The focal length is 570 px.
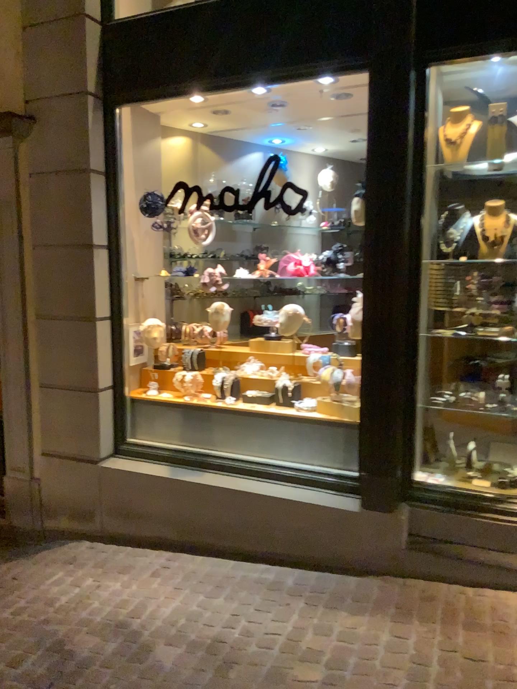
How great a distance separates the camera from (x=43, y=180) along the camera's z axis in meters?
3.81

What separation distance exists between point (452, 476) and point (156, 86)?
298 cm

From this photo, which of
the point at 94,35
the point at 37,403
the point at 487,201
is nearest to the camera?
the point at 487,201

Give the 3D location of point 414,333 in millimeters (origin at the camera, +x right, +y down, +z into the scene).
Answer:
(875, -18, 3170)

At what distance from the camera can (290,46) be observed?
319cm

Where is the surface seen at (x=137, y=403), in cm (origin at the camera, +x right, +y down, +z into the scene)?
(-86, 48, 408)

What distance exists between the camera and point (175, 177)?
466cm

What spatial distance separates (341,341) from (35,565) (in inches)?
94.0

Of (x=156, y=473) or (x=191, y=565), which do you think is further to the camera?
(x=156, y=473)

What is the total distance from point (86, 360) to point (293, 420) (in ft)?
4.75

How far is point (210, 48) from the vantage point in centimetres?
339

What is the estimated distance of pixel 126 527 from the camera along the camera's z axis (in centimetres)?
382

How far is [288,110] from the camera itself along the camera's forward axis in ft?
13.5

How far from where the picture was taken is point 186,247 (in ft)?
14.3

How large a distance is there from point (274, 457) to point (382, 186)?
178cm

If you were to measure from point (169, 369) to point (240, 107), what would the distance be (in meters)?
1.96

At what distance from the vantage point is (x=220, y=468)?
3.68 m

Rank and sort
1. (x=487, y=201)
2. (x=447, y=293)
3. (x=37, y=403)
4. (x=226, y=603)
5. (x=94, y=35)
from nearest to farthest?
(x=226, y=603) → (x=487, y=201) → (x=447, y=293) → (x=94, y=35) → (x=37, y=403)

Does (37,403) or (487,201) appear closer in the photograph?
(487,201)

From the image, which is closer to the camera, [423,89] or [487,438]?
[423,89]

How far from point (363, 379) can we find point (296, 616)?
1226 millimetres

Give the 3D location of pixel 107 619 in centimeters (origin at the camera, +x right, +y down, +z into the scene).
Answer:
(-75, 140, 284)

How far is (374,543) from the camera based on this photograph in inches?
123
